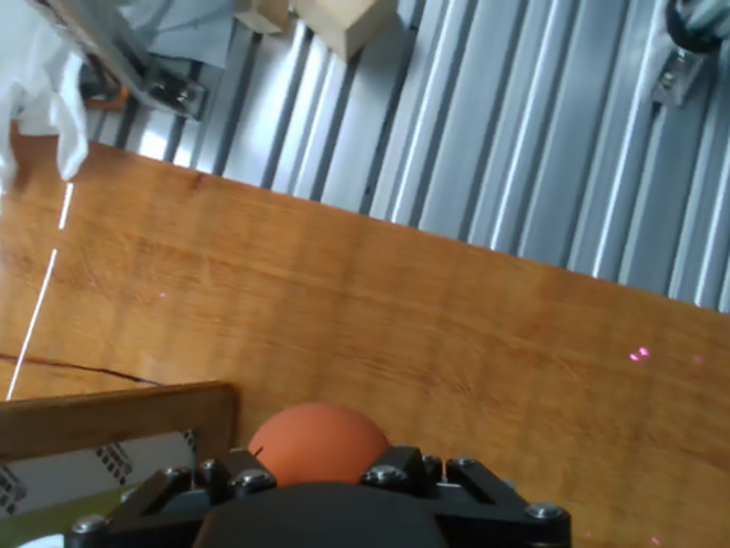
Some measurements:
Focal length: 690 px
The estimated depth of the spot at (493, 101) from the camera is 551 millimetres.
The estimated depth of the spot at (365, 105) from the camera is 546 millimetres.
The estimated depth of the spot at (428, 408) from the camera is 524 millimetres.
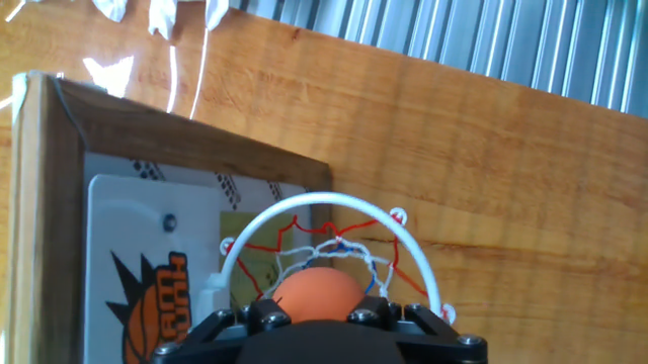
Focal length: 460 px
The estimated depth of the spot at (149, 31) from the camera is 518 millimetres.
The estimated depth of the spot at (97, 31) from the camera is 512 millimetres.
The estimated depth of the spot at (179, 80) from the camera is 518 millimetres.
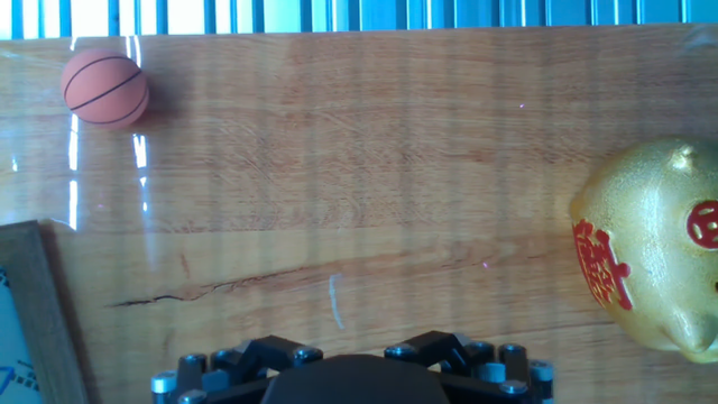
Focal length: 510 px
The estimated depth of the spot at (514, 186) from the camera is 430 millimetres.
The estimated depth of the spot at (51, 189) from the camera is 421 millimetres.
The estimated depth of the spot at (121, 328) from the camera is 423 millimetres.
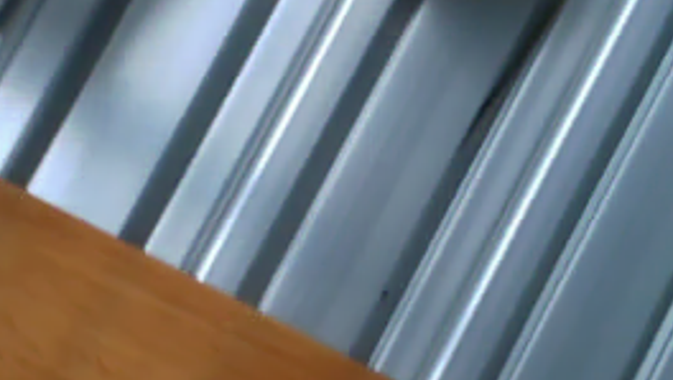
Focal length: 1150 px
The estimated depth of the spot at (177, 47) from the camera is 355 millimetres.
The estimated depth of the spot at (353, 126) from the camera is 361 millimetres.
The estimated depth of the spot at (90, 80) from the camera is 351 millimetres.
